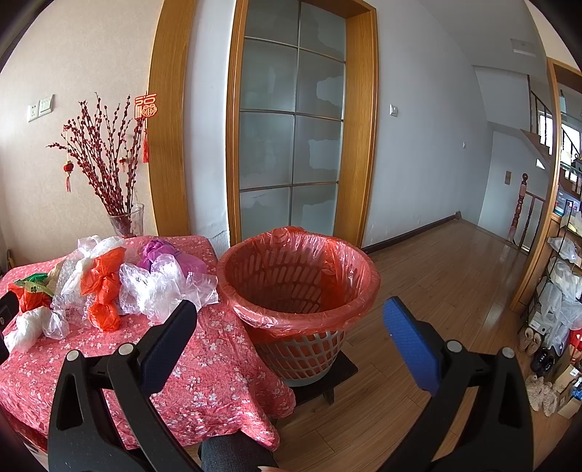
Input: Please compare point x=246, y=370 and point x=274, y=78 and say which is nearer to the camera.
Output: point x=246, y=370
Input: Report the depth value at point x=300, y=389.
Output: 0.41 metres
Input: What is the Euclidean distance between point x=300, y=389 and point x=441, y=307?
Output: 1.33 metres
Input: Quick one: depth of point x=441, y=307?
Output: 1.25 metres
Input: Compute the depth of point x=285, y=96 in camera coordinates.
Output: 1.27 metres
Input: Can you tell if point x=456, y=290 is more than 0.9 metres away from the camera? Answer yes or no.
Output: yes
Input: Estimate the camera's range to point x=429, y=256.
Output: 1.88 metres
